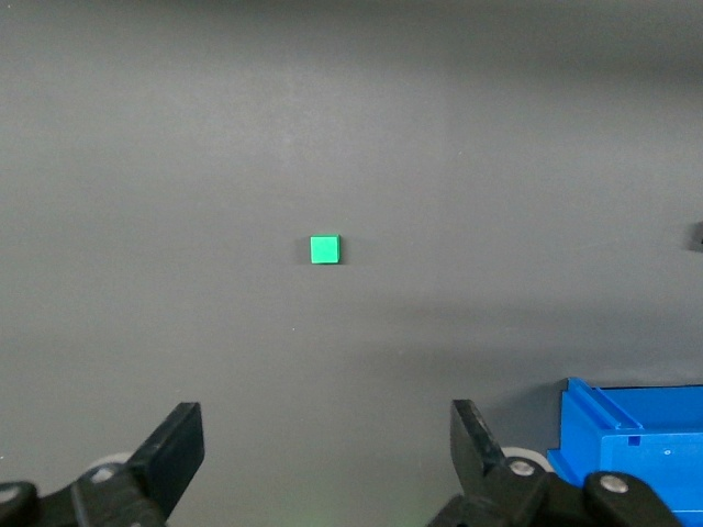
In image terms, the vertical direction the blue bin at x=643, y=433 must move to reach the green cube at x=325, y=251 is up.
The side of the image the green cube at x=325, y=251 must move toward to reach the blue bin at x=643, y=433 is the right.
